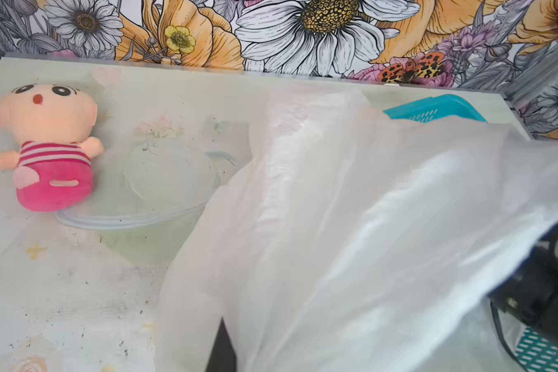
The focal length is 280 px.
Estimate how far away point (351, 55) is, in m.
0.61
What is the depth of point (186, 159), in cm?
47.0
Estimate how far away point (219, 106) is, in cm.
53.9
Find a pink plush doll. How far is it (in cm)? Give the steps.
Pixel: (48, 114)
Edge pixels: (45, 211), (49, 84)
Size in pixels = sqrt((49 - 45)^2 + (211 - 84)^2) = 127 px
Physical size ≈ 16.5 cm
Distance = focal length * physical size / size in pixels = 280 * 16.5 / 127 = 36.4 cm
